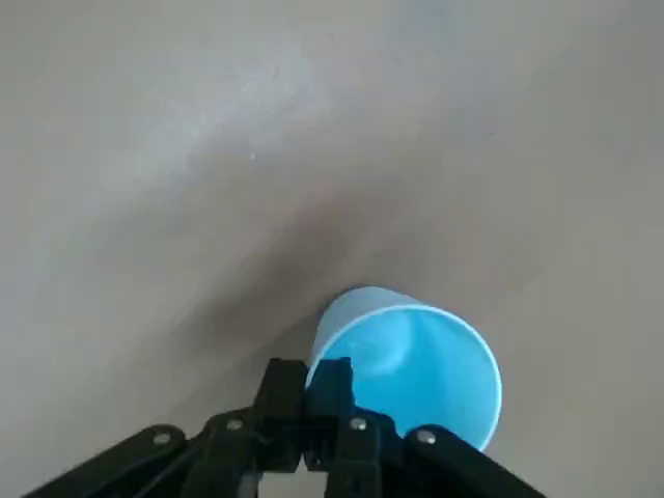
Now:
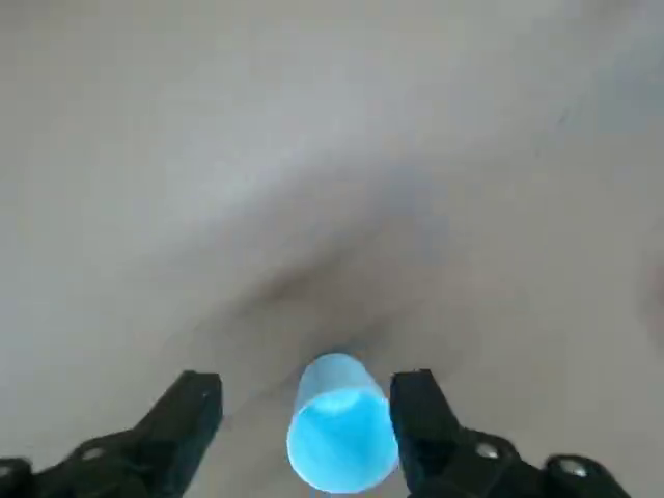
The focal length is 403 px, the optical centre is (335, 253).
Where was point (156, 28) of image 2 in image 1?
out of view
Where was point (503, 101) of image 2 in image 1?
out of view
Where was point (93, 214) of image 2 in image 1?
out of view
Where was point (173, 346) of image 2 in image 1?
[102, 297]
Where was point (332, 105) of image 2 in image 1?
out of view
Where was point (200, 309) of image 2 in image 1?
[137, 233]
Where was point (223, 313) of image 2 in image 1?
[175, 235]
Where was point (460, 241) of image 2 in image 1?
[529, 83]
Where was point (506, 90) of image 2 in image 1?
out of view
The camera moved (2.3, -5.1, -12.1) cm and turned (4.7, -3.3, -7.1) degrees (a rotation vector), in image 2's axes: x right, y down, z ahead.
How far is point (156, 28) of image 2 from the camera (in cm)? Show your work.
Same point in image 1: out of view, so can't triangulate
Depth: about 29.1 cm
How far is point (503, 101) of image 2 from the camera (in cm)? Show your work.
Same point in image 1: out of view, so can't triangulate
Depth: about 32.6 cm
